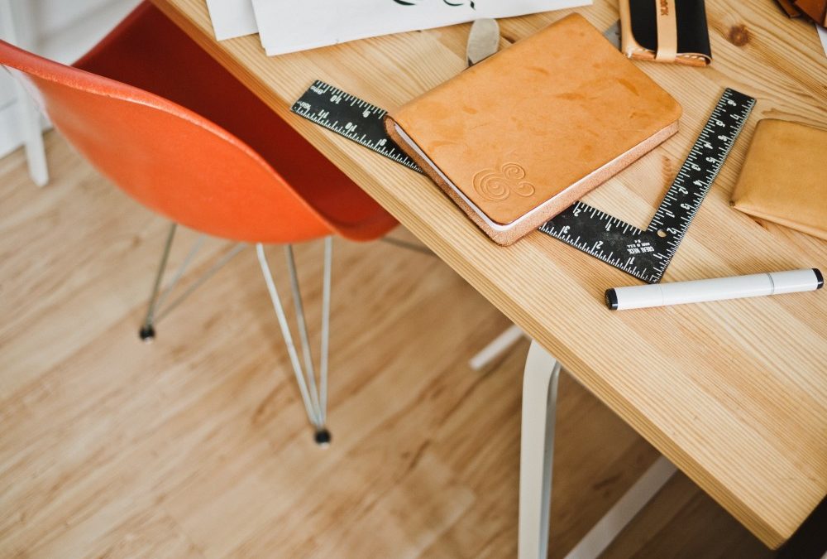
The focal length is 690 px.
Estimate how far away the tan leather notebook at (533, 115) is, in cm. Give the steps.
Edges: (441, 190), (631, 61)
Physical span across the line of sight ≈ 24.2 cm
Span in pixels = √((631 - 441)² + (190 - 61)²) = 230 px
Depth = focal length · physical span / span in pixels = 690 · 24.2 / 230 = 72.6 cm
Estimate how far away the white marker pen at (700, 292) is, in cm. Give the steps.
Edges: (605, 300), (824, 278)
Physical span across the line of sight ≈ 21.7 cm
Span in pixels = √((824 - 605)² + (300 - 278)²) = 220 px
Depth = focal length · physical span / span in pixels = 690 · 21.7 / 220 = 68.1 cm
